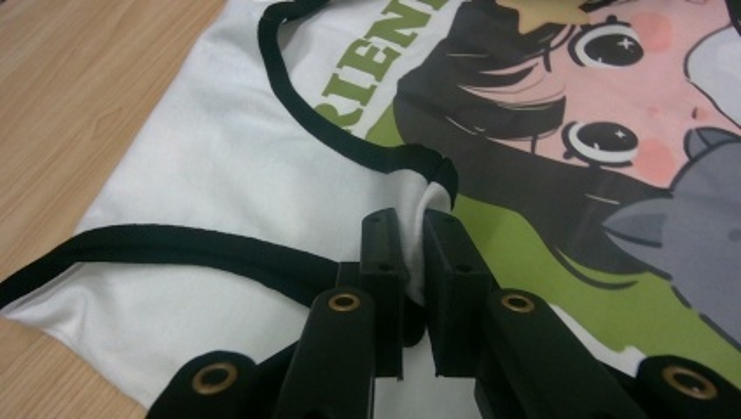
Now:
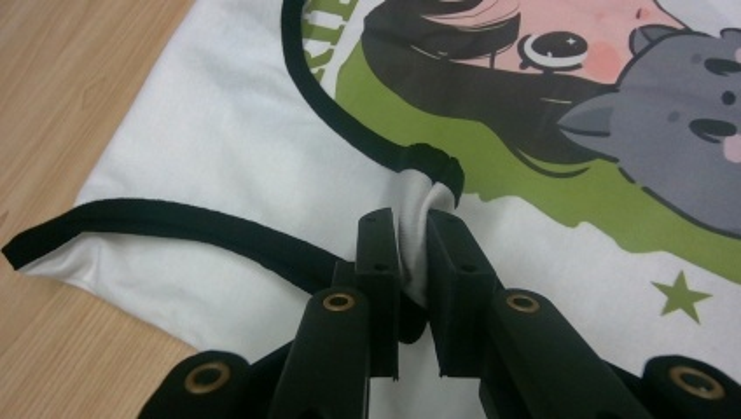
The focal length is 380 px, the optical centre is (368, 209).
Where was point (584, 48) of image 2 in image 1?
[634, 143]
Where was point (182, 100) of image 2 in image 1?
[198, 146]
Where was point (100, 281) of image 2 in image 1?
[82, 338]
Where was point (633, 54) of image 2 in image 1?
[689, 158]
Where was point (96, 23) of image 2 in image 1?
[120, 50]
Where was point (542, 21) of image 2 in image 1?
[589, 109]
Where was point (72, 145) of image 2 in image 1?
[77, 177]
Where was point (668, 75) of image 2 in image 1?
[729, 187]
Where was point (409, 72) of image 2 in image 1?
[442, 145]
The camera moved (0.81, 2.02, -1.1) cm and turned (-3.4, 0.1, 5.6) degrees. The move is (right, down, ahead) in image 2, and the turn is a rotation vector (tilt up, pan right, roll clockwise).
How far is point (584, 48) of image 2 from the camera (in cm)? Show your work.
In image 1: (634, 143)
Lens distortion: small
With the camera's turn undone = (634, 143) rotated by (3.4, -0.1, -5.6) degrees = (628, 94)
Shift in y = 94 - 48 = 46 px
Pixels from centre = 94 - 209 = -115 px
Depth = (focal length * move down - pixels from centre * move ahead) / shift = (380 * 2.02 - (-115) * (-1.1)) / 46 = (767.6 - 126.5) / 46 = 641.1 / 46 = 13.9 cm
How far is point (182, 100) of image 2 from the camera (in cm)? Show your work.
In image 1: (198, 146)
Lens distortion: small
With the camera's turn undone = (198, 146) rotated by (3.4, -0.1, -5.6) degrees = (189, 140)
Shift in y = 140 - 100 = 40 px
Pixels from centre = 140 - 209 = -69 px
Depth = (focal length * move down - pixels from centre * move ahead) / shift = (380 * 2.02 - (-69) * (-1.1)) / 40 = (767.6 - 75.9) / 40 = 691.7 / 40 = 17.3 cm
